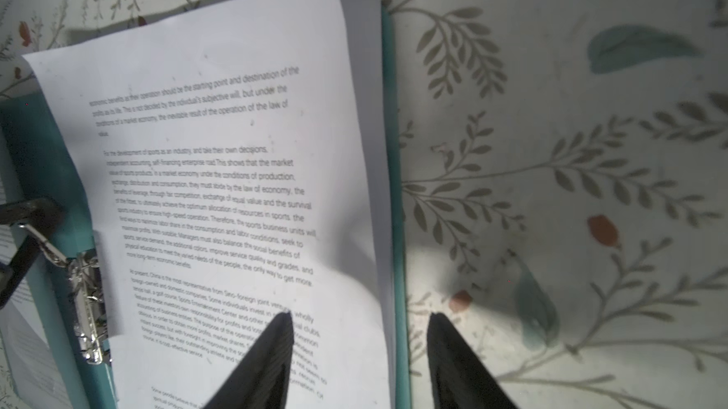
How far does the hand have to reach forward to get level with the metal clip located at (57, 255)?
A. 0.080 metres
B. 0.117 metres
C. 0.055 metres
A

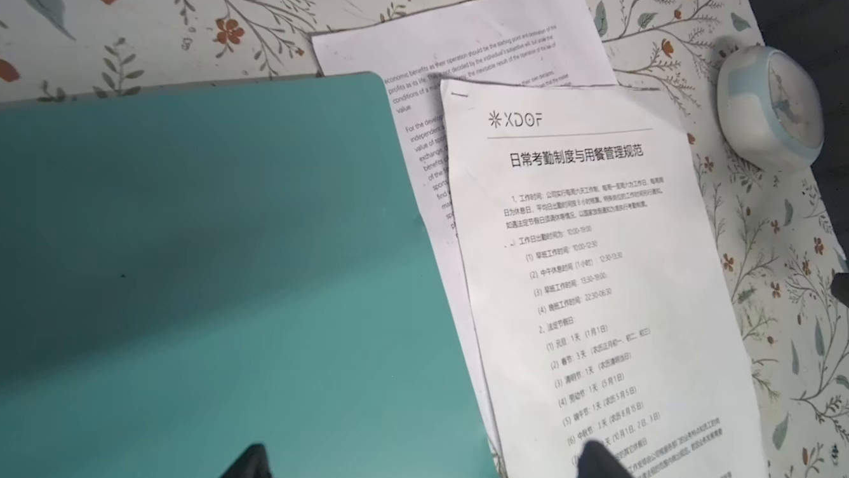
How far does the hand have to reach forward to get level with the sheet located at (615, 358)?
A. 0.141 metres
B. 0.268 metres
A

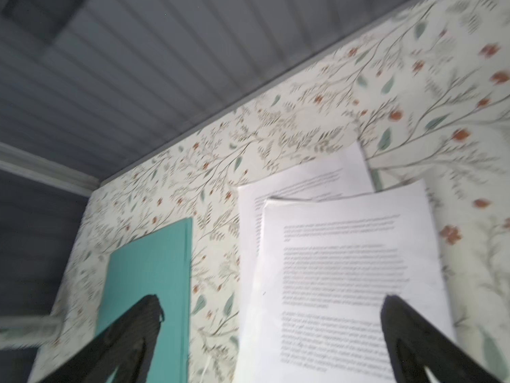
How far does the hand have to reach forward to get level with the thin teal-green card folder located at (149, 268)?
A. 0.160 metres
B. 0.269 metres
B

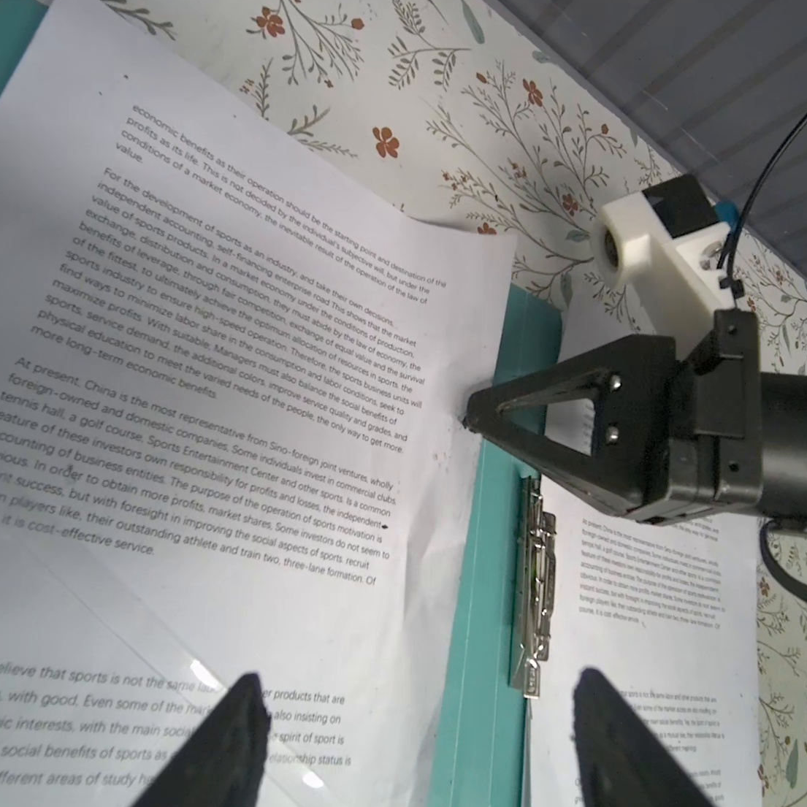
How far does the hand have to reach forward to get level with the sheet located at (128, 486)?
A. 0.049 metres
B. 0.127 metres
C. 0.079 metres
C

